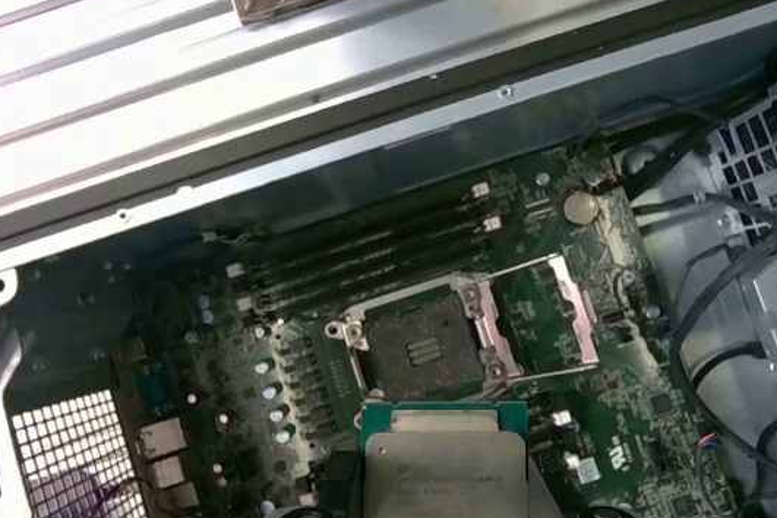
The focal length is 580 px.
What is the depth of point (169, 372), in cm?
34.2
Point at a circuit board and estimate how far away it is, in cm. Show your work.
Pixel: (521, 275)
Opposite edges: (181, 453), (664, 330)
Apparent size = sqrt((664 - 181)^2 + (453 - 330)^2) = 498 px
True size: about 28.3 cm
Depth = focal length * true size / apparent size = 580 * 28.3 / 498 = 33.0 cm
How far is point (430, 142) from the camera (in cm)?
25.8
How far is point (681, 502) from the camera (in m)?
0.330
